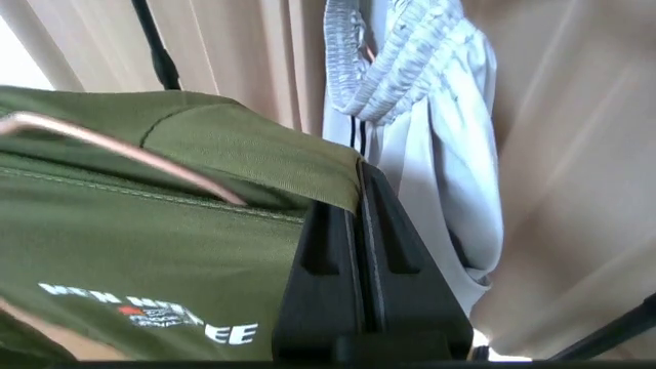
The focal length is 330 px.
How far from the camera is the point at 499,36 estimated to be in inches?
18.51

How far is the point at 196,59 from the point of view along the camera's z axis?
739 mm

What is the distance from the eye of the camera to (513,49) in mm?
471

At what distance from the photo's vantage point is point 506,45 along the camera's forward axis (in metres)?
0.473
